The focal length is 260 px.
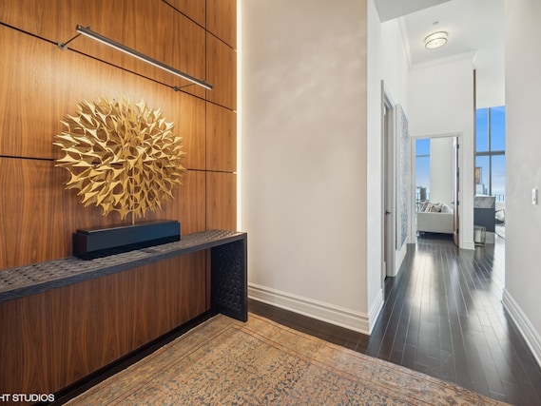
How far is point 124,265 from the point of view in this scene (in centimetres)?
157

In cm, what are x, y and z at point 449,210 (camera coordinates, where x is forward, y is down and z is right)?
(664, 20, 472)

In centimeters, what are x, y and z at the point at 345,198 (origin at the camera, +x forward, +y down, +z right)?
(237, -4, 70)

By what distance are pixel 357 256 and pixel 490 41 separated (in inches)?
224

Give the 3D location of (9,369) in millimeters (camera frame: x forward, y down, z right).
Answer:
(1471, 905, -1418)

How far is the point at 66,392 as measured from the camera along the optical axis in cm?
167

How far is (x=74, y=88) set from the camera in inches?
67.6

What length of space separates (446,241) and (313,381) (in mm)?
5796

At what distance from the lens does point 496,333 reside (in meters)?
2.17

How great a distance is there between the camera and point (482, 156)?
8.97m

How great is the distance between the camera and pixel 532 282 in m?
2.01

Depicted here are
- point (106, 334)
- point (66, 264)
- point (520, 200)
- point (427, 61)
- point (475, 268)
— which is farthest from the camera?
point (427, 61)

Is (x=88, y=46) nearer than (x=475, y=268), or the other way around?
(x=88, y=46)

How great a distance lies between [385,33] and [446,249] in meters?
4.22

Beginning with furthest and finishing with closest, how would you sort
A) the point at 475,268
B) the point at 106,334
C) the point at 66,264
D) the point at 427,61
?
the point at 427,61 > the point at 475,268 > the point at 106,334 > the point at 66,264

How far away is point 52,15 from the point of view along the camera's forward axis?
5.26ft

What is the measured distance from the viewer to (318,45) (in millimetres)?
2487

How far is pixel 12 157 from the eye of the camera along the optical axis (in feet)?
4.86

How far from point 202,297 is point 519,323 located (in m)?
2.92

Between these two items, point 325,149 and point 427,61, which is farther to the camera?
point 427,61

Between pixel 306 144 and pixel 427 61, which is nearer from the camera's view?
pixel 306 144

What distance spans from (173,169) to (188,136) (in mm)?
427

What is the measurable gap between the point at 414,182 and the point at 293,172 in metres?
4.34
